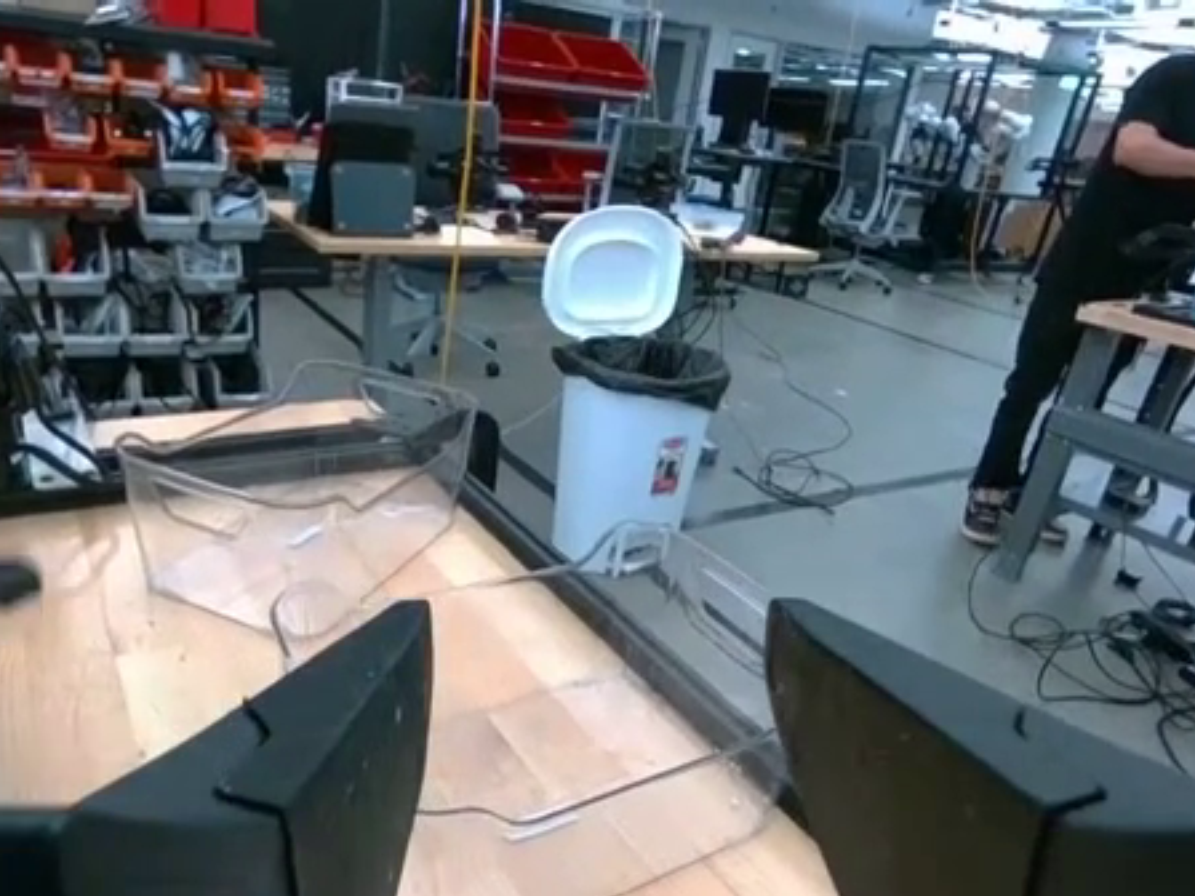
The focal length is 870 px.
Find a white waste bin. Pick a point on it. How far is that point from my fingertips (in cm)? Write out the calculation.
Where the fingertips would meet: at (598, 631), depth ≈ 10.9 cm
White waste bin: at (644, 385), depth ≈ 211.9 cm
Forward = object depth - fingertip depth = 211.9 - 10.9 = 201.0 cm
Right of the fingertips ≈ 30.7 cm
Down from the fingertips ≈ -26.1 cm
Straight-line distance = √(forward² + right² + down²) = √(201.0² + 30.7² + (-26.1)²) = 205.0 cm
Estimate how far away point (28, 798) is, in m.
0.427
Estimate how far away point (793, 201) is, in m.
5.687
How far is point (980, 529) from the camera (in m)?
2.814
